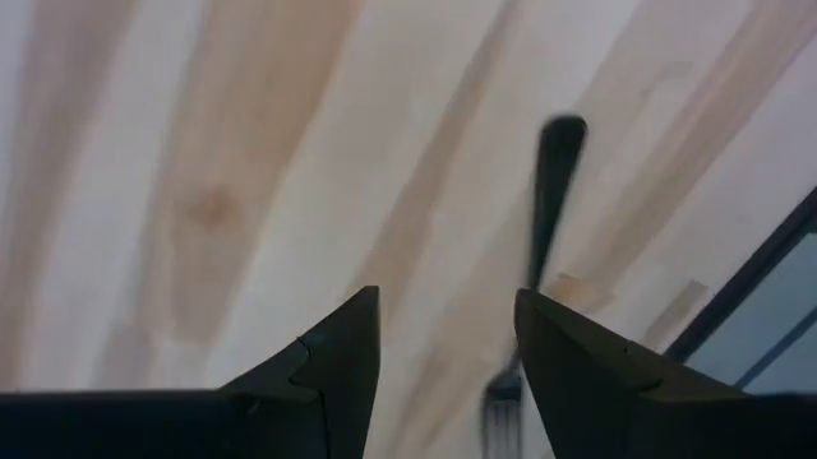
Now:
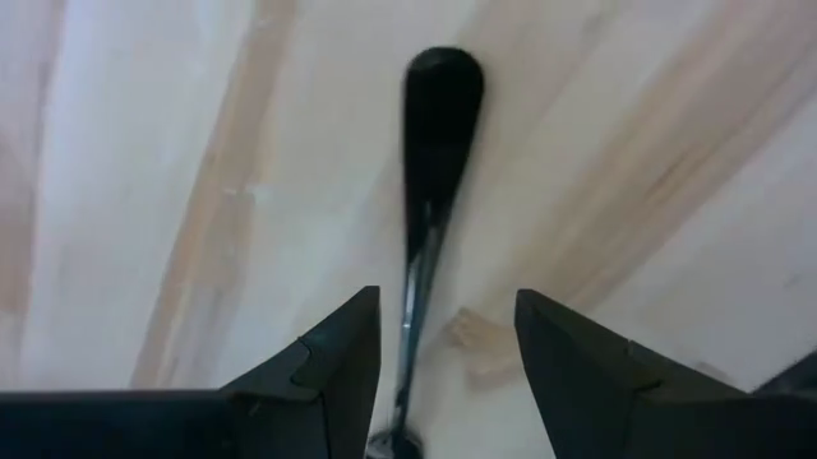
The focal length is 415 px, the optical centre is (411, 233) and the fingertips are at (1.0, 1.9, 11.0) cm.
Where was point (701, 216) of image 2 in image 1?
[694, 191]
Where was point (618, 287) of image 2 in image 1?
[649, 242]
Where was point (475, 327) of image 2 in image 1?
[568, 285]
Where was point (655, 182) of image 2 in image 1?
[673, 175]
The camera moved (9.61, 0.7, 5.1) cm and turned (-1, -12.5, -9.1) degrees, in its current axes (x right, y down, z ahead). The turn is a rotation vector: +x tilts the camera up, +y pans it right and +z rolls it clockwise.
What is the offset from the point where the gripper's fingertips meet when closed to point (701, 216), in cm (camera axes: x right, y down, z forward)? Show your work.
In image 1: (694, 191)
Lens distortion: small
Without the rotation = (694, 191) rotated by (1, 12.5, 9.1) degrees = (858, 237)
Parallax in x = 858 - 701 = 157 px
Pixels from centre = 858 - 411 = 447 px
Depth = (focal length · move right - pixels from centre · move ahead) / parallax = (415 · 9.61 - 447 · 5.1) / 157 = (3988.15 - 2279.7) / 157 = 1708.45 / 157 = 10.9 cm
Right of the camera = (x - centre x) · depth / focal length = (701 - 411) · 10.9 / 415 = 7.6 cm
Down from the camera = (y - centre y) · depth / focal length = (216 - 233) · 10.9 / 415 = -0.4 cm
Offset = (right, down, depth) - fingertips = (7.6, -0.4, 10.9) - (1.0, 1.9, 11.0) = (6.6, -2.3, -0.1) cm
Between the fingers? no
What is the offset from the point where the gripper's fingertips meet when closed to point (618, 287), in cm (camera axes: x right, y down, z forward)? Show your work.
In image 1: (649, 242)
Lens distortion: small
Without the rotation = (649, 242) rotated by (1, 12.5, 9.1) degrees = (783, 288)
Parallax in x = 783 - 618 = 165 px
Pixels from centre = 783 - 411 = 372 px
Depth = (focal length · move right - pixels from centre · move ahead) / parallax = (415 · 9.61 - 372 · 5.1) / 165 = (3988.15 - 1897.2) / 165 = 2090.95 / 165 = 12.7 cm
Right of the camera = (x - centre x) · depth / focal length = (618 - 411) · 12.7 / 415 = 6.3 cm
Down from the camera = (y - centre y) · depth / focal length = (287 - 233) · 12.7 / 415 = 1.7 cm
Offset = (right, down, depth) - fingertips = (6.3, 1.7, 12.7) - (1.0, 1.9, 11.0) = (5.3, -0.2, 1.7) cm
Between the fingers? no
